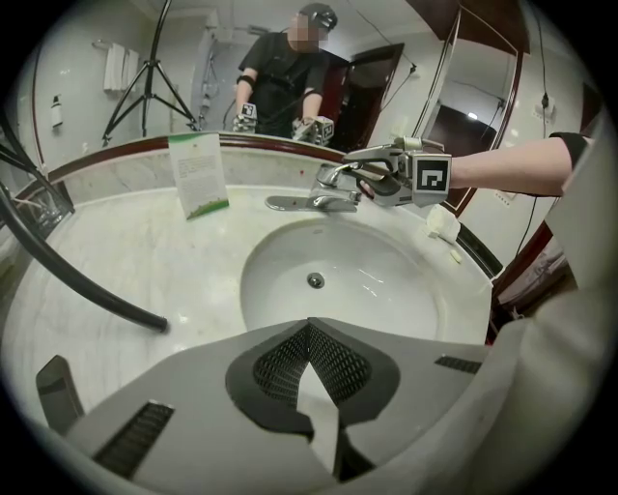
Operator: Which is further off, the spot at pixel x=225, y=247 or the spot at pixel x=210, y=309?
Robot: the spot at pixel x=225, y=247
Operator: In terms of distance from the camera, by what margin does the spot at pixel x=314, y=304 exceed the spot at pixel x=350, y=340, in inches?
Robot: 11.4 in
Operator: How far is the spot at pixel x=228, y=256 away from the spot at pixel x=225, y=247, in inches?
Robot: 0.7 in
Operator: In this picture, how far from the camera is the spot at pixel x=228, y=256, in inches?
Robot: 7.7 in
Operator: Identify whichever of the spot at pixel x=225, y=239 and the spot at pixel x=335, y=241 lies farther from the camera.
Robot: the spot at pixel x=335, y=241
